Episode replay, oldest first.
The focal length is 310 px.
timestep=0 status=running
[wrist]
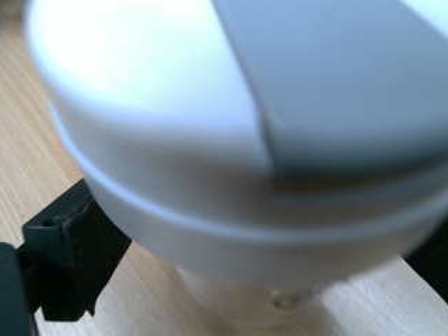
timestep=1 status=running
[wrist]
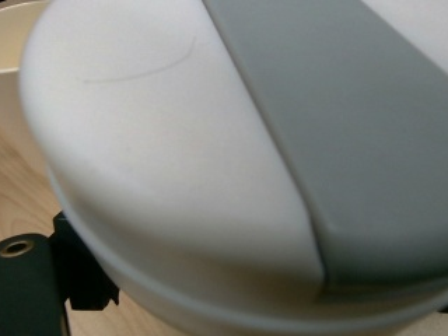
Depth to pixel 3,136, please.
about 25.1 centimetres

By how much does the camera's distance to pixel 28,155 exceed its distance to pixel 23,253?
about 13.4 centimetres

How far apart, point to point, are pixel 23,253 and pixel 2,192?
about 17.5 centimetres

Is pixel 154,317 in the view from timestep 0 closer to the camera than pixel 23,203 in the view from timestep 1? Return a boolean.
true

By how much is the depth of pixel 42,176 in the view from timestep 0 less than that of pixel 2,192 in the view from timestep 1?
4.1 centimetres

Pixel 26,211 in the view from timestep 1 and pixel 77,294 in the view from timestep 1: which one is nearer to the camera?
pixel 77,294 in the view from timestep 1

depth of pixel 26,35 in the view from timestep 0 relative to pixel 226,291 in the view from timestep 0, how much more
about 14.3 centimetres

